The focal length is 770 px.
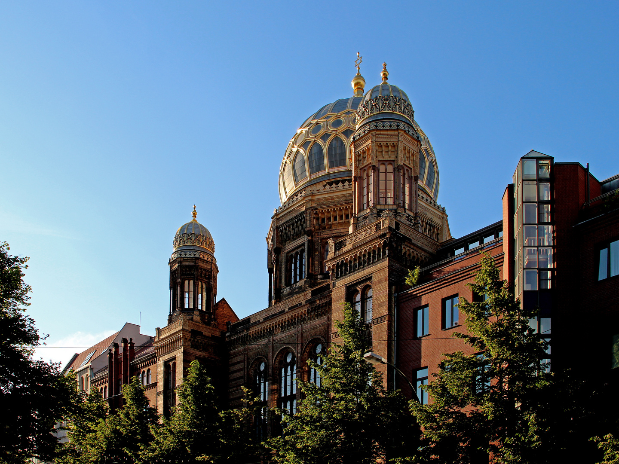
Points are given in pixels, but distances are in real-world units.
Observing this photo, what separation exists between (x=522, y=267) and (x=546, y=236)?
151 centimetres

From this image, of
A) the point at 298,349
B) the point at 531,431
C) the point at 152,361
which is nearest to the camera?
the point at 531,431

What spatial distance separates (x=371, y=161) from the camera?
133 ft

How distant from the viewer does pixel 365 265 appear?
3760 centimetres

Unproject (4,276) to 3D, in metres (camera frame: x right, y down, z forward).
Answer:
(-13.14, 1.92, 33.00)

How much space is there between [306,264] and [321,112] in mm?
12800

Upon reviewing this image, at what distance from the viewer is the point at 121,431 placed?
42843mm

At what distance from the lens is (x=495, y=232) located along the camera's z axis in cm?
4037

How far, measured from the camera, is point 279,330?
146 ft

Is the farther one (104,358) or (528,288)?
(104,358)

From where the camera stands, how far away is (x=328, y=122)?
57.3 meters

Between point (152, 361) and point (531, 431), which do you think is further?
point (152, 361)

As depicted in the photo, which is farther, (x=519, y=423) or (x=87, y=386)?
(x=87, y=386)

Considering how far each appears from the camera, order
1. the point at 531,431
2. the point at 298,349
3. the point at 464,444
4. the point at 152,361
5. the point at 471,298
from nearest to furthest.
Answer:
the point at 531,431 → the point at 464,444 → the point at 471,298 → the point at 298,349 → the point at 152,361

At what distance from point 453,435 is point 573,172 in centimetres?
1129

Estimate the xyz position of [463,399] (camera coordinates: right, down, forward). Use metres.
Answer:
(4.66, 5.09, 23.37)

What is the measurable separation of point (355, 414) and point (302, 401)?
3.26m

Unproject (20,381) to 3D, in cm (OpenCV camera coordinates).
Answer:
(-1231, 636, 3257)

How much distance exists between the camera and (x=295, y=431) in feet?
101

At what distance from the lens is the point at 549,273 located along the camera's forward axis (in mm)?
27529

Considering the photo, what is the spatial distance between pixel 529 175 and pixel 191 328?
88.4ft

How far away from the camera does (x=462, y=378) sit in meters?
23.3

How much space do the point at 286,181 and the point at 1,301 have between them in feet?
95.4
